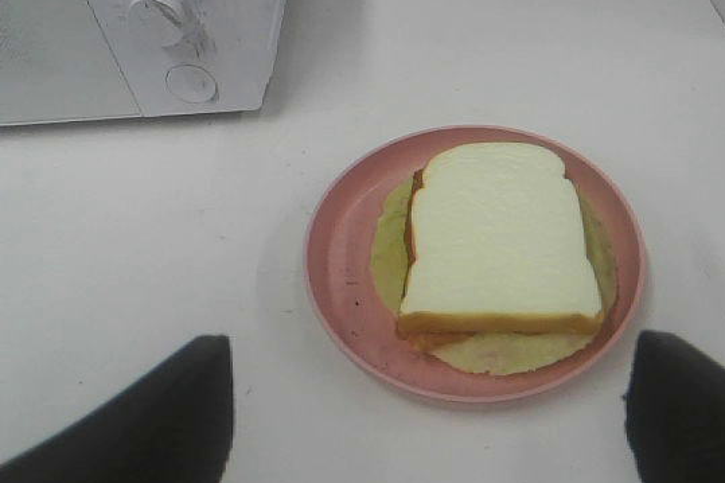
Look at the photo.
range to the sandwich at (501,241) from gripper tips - 272 millimeters
